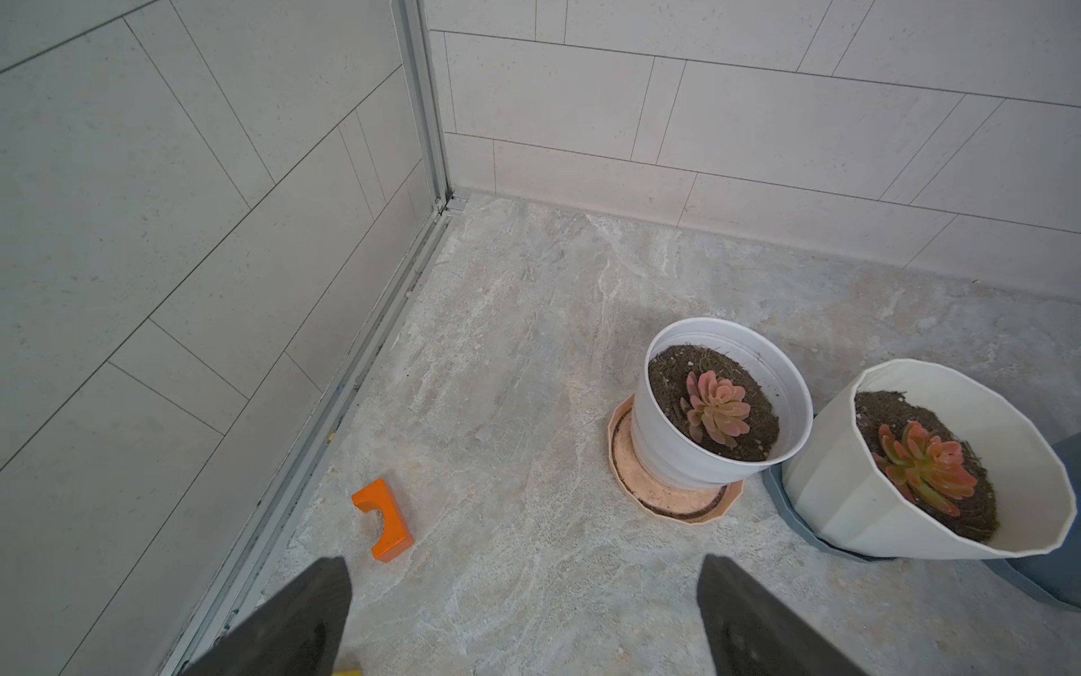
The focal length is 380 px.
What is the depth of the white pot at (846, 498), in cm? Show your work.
True span ≈ 14.8 cm
Edges: (928, 363), (928, 558)
Apparent span = 558 - 363 = 195 px
Depth = focal length × true span / apparent span = 380 × 14.8 / 195 = 28.8 cm
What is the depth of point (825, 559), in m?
0.34
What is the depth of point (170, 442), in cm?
30.3
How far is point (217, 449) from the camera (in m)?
0.35
